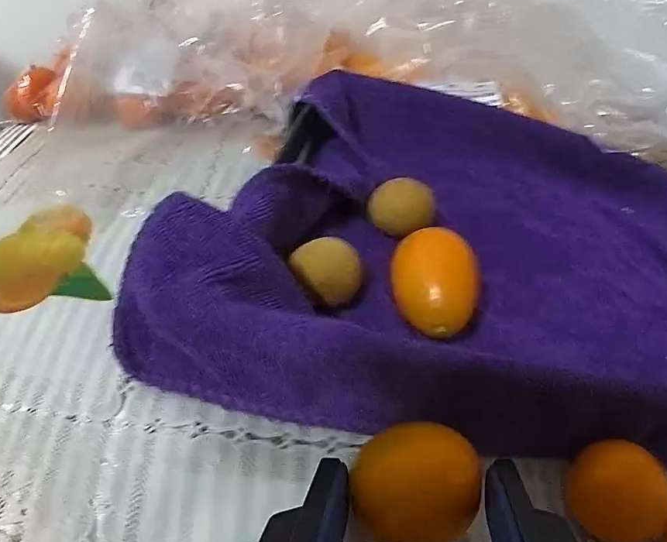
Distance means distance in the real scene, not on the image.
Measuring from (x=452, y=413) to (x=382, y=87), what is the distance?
20.8 centimetres

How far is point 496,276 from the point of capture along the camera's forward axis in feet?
0.649

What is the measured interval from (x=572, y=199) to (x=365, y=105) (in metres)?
0.138

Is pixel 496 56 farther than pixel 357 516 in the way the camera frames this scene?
Yes

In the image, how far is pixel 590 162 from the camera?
0.268m

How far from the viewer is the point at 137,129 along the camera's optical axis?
0.867 feet

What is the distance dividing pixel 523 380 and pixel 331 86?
0.196 metres

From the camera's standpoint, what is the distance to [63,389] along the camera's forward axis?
0.452ft

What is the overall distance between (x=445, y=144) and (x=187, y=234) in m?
0.189

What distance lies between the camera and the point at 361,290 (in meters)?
0.176

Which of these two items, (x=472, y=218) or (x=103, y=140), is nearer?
(x=472, y=218)

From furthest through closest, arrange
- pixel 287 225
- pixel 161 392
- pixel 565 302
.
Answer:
1. pixel 565 302
2. pixel 287 225
3. pixel 161 392

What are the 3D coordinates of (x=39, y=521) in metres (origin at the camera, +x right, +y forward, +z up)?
(-0.089, 0.104, -0.065)

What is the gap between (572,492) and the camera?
4.47 inches

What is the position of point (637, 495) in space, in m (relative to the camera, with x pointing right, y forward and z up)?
(0.085, 0.104, -0.062)

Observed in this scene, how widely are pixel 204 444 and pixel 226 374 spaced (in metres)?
0.023

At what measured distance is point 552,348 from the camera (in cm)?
16.9

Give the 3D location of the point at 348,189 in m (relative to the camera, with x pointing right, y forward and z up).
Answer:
(0.005, 0.191, 0.033)

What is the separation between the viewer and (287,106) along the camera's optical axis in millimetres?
236

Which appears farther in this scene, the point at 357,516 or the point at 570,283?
the point at 570,283

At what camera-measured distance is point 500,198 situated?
9.86 inches

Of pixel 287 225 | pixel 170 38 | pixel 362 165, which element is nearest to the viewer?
pixel 287 225

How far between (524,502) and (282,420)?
3.09 inches
